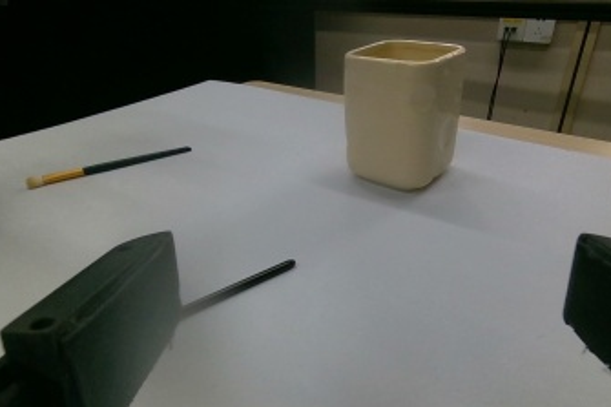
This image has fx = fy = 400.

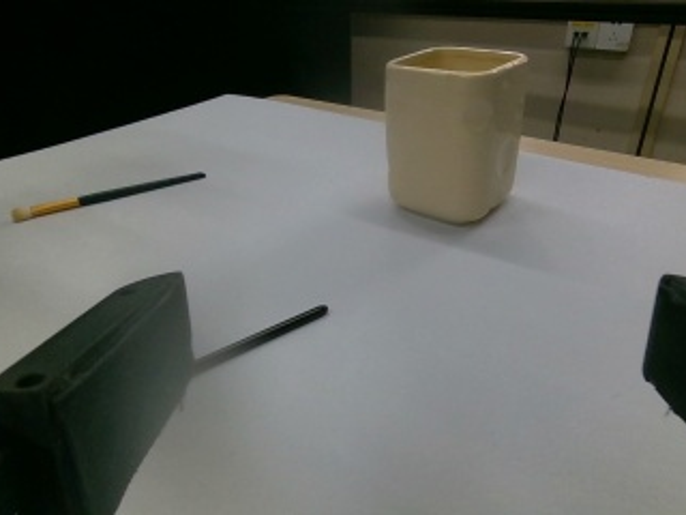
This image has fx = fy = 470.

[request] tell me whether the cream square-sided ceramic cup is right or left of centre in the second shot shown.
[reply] right
